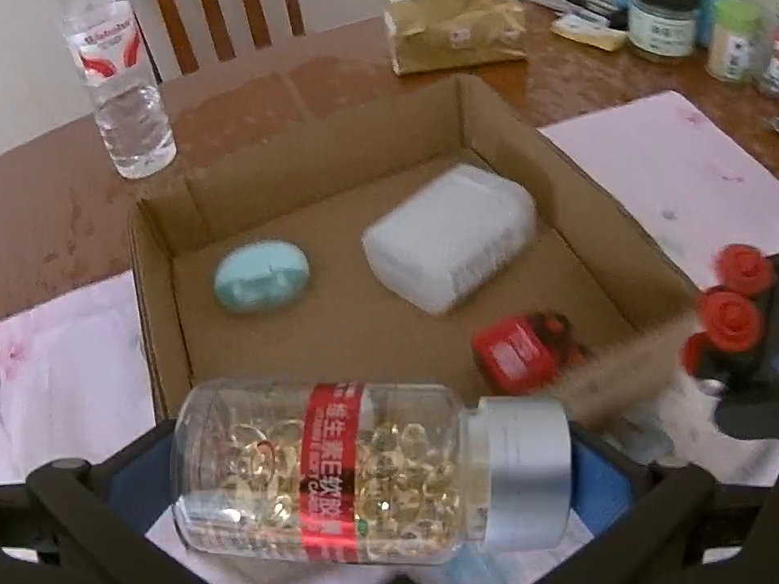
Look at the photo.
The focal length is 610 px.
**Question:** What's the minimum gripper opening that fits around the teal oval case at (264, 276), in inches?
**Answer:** 2.3in

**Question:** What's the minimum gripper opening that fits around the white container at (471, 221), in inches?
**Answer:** 2.5in

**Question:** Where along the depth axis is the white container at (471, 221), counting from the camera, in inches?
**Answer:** 12.9in

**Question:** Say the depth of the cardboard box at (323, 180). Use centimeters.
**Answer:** 42.0cm

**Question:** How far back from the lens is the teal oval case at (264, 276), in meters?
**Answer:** 0.353m

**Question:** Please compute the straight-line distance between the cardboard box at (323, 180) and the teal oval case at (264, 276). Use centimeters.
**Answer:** 10.0cm

